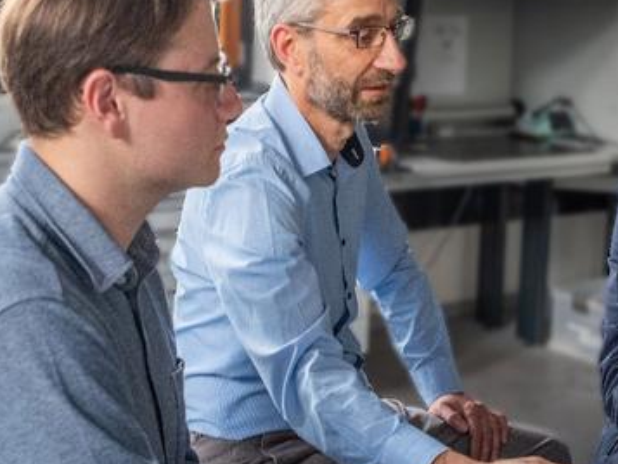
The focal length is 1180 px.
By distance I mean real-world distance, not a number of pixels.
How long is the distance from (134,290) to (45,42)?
0.24 m

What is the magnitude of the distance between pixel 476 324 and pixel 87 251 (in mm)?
3696

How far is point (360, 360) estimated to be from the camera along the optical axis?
1.89 metres

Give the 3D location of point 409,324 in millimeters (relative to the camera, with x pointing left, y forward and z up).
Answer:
(-180, 2102, -166)

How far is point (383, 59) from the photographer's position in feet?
6.20

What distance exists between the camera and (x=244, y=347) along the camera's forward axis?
5.46ft

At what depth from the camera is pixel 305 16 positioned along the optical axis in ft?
6.19

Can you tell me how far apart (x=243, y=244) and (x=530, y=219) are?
2.89 m

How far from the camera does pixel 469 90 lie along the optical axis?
4.64 metres

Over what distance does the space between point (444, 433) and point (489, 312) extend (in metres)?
2.75

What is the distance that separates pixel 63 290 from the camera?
3.24ft

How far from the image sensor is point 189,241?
71.8 inches

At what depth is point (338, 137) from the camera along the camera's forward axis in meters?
1.88

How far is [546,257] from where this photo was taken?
4392 mm

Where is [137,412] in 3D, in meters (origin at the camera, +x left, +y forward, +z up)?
(0.15, 1.08, -0.16)

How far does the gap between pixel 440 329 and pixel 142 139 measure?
110cm

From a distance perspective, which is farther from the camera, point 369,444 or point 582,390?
point 582,390

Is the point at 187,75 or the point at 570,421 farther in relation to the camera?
the point at 570,421

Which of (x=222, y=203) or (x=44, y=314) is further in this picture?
(x=222, y=203)

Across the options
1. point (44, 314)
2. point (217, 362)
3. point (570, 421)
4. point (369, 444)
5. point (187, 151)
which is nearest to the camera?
point (44, 314)

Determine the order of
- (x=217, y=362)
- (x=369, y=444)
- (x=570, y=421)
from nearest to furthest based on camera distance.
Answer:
1. (x=369, y=444)
2. (x=217, y=362)
3. (x=570, y=421)

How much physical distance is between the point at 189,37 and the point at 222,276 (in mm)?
602

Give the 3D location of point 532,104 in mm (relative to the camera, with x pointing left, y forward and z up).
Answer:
(-894, 4679, 510)
